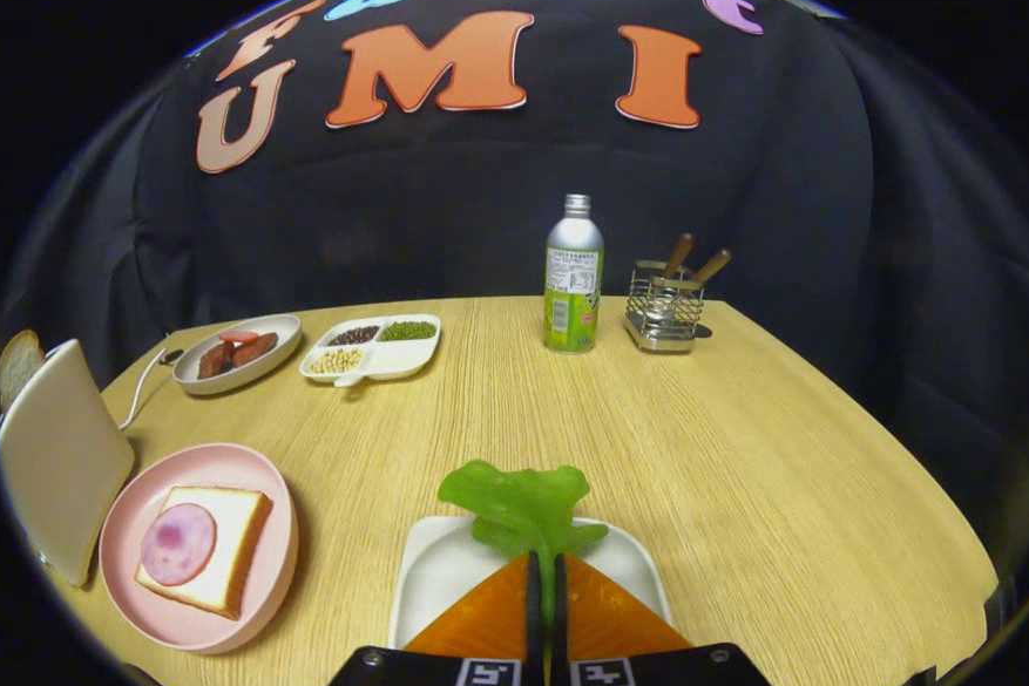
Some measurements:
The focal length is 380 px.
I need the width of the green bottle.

2.6 inches

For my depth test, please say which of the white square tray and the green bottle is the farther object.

the green bottle

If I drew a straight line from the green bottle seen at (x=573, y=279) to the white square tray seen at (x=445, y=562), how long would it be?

13.7 inches

